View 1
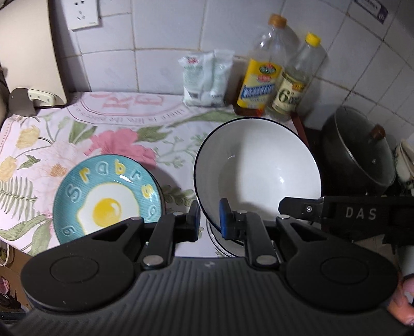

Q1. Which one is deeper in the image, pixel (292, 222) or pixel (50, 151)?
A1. pixel (50, 151)

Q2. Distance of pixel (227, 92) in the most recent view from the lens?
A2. around 46.9 centimeters

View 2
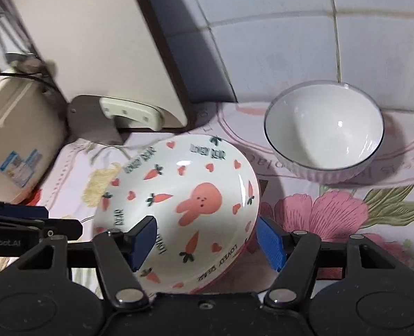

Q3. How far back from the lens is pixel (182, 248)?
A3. around 26.2 centimeters

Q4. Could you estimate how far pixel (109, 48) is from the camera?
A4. around 30.9 centimeters

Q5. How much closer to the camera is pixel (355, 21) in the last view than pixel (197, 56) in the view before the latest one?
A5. 16.2 centimeters

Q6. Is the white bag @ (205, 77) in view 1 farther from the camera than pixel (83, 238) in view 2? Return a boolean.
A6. true

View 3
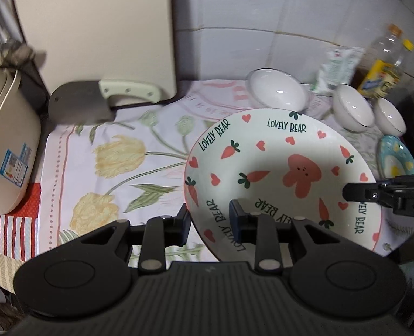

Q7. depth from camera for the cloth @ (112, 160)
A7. around 32.1 centimeters

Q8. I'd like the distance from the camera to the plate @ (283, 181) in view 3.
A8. around 19.2 centimeters

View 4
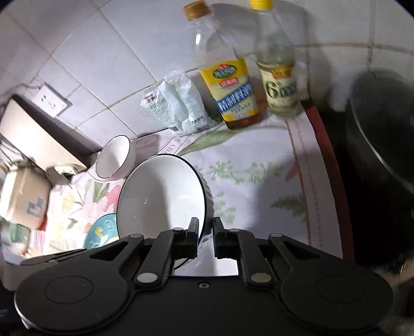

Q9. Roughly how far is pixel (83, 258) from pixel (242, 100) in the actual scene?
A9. around 33.2 centimeters

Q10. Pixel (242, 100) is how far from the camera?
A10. around 31.9 centimeters

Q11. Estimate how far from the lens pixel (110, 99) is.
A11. around 38.6 centimeters

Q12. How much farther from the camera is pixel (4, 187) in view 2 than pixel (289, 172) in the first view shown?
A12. 19.7 centimeters

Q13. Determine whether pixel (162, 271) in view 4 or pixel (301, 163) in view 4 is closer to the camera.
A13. pixel (162, 271) in view 4

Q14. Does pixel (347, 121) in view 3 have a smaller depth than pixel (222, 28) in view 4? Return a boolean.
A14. false

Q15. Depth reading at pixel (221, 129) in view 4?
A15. around 41.0 centimeters

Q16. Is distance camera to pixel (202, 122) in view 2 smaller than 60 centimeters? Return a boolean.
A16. true

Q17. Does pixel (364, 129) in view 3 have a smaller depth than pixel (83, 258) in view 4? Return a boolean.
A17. false

